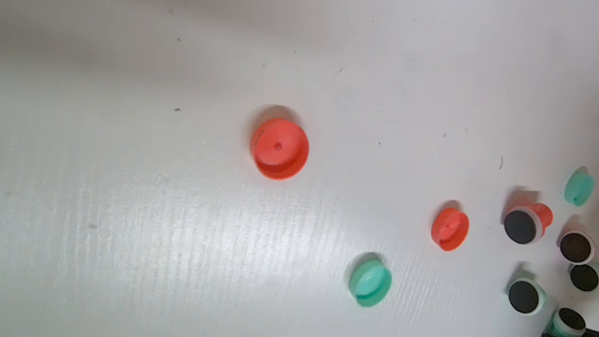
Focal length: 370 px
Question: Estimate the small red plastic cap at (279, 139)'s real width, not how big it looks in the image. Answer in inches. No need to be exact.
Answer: around 1 inch

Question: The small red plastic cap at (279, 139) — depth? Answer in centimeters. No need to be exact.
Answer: around 17 centimeters

